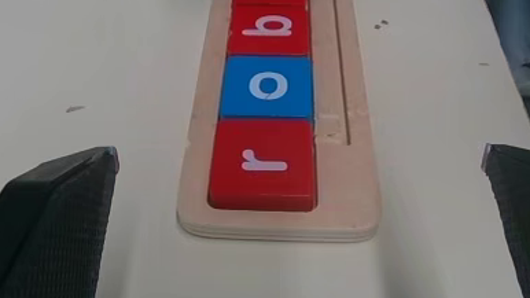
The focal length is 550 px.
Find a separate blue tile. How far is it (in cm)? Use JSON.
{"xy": [272, 85], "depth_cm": 19.0}
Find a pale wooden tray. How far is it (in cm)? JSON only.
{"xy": [348, 212], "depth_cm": 16.0}
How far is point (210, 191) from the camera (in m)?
0.16
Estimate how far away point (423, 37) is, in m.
0.23
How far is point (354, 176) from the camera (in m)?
0.17
